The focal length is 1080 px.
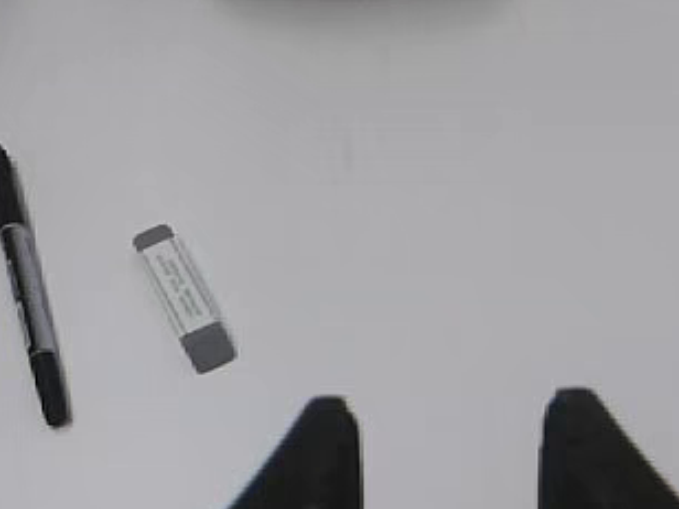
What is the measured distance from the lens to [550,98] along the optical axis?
1.495ft

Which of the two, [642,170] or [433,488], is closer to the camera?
[433,488]

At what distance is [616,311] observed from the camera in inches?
15.24

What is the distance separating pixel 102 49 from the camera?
50.4 cm

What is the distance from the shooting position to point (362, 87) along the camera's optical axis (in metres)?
0.473

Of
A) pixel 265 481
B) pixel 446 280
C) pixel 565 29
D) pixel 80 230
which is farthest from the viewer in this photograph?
pixel 565 29

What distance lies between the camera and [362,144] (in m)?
0.452

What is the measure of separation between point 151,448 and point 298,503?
0.294m

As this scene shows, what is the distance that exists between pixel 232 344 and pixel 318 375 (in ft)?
0.115

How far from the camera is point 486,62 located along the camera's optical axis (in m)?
0.473

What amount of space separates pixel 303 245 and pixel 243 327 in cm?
4.1

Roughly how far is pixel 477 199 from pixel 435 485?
12.4cm

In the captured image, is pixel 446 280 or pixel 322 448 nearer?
pixel 322 448

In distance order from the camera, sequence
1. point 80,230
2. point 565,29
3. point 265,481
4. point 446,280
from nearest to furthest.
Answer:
point 265,481 → point 446,280 → point 80,230 → point 565,29

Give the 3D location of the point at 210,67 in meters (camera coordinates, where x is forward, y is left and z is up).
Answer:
(0.490, 0.056, 0.083)

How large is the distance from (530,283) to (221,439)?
125 millimetres

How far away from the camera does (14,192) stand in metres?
0.450

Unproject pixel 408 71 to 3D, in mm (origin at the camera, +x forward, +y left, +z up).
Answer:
(475, -31, 81)

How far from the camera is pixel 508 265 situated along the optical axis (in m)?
0.405

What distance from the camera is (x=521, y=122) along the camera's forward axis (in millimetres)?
450

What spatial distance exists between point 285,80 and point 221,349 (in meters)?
0.140

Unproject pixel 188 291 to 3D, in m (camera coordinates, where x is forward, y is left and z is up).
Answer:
(0.404, 0.055, -0.014)
